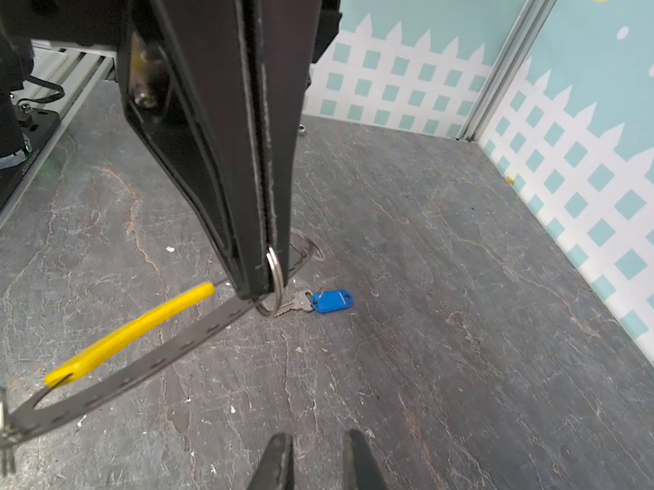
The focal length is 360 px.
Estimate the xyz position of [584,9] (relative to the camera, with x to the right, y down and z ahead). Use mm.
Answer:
(416, -356, 598)

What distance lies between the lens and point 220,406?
273mm

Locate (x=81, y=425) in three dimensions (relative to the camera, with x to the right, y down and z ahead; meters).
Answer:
(-0.171, 0.117, 0.241)

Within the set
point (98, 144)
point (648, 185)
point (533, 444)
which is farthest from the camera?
point (648, 185)

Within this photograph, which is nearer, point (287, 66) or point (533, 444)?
point (287, 66)

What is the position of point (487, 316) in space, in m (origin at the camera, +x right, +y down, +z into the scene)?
(0.184, 0.078, 0.415)

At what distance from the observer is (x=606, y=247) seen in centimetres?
53.3

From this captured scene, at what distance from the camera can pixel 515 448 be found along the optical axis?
312 mm

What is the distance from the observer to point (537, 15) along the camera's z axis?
665mm

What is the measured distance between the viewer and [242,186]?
0.09 meters

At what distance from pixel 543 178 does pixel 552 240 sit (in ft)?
0.42

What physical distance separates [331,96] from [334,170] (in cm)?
24.9

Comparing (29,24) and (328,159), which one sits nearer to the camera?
(29,24)

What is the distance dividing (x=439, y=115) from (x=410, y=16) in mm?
207

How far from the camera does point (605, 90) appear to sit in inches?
21.92

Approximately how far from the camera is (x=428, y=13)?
65.7 centimetres

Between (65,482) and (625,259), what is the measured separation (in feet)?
2.16

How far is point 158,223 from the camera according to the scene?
1.267 ft

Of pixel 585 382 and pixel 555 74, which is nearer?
pixel 585 382

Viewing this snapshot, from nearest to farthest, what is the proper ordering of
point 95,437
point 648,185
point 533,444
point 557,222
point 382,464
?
point 95,437
point 382,464
point 533,444
point 648,185
point 557,222

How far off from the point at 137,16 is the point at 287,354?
0.896 ft

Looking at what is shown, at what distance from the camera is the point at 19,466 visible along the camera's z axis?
0.22m

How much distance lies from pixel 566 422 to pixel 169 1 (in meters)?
0.43
